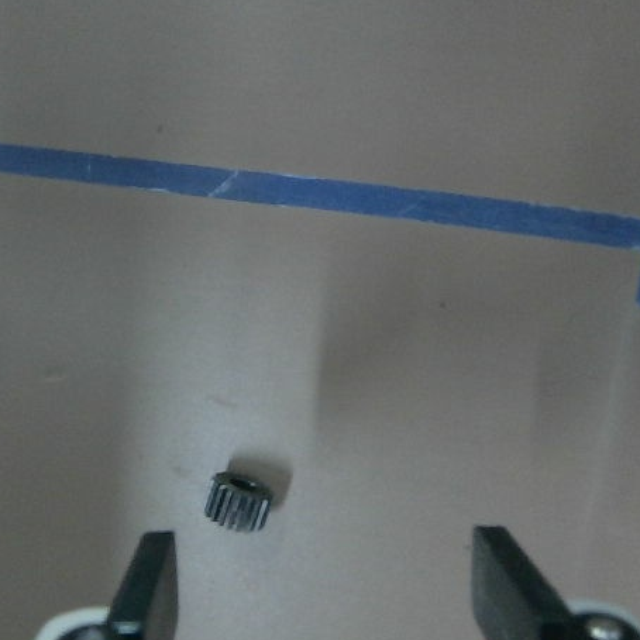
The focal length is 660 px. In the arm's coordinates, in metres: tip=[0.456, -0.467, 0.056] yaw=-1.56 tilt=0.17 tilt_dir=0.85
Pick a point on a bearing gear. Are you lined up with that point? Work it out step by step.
Bearing gear: pixel (240, 502)
Spot straight below the gripper: (333, 493)
Error right in the picture ≈ -0.031 m
Error up in the picture ≈ -0.003 m
Picture right, in the arm's axes = (cos(yaw), sin(yaw)) = (cos(-1.56), sin(-1.56)) = (0.011, -1.000)
Picture up, in the arm's axes = (-sin(yaw), cos(yaw)) = (1.000, 0.011)
Move = error right × picture right + error up × picture up = -0.031 × (0.011, -1.000) + (-0.003) × (1.000, 0.011) = (-0.003, 0.031) m
New position = tip + move = (0.456, -0.467) + (-0.003, 0.031) = (0.453, -0.436) m
Distance to move = √((-0.003)² + 0.031²) = 0.031 m
Lined up (within 0.02 m)? 0.031 ≥ 0.02, so no
